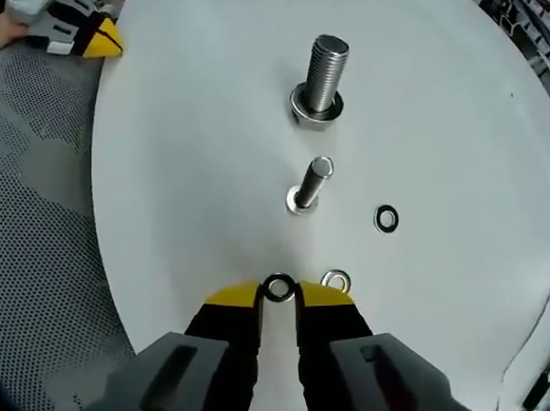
Is it the washer located at (280, 289) or the thin stud located at (310, 182) that's farther from the camera? the washer
Farther one, point (268, 95) or point (182, 302)? point (268, 95)
Can you tell if point (110, 285) is more than 28cm away from the camera? no
Give me the depth of point (368, 6). 19.9cm
Point (277, 195): more than 7.2cm from the lens or not? yes
